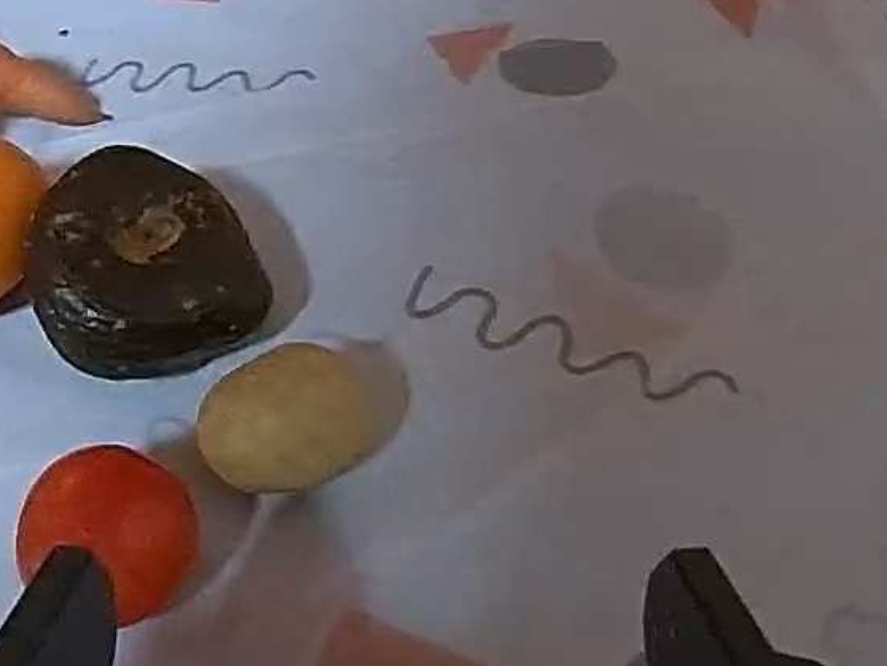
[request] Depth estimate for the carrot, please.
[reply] 23.7 cm
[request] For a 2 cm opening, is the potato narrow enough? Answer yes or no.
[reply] no
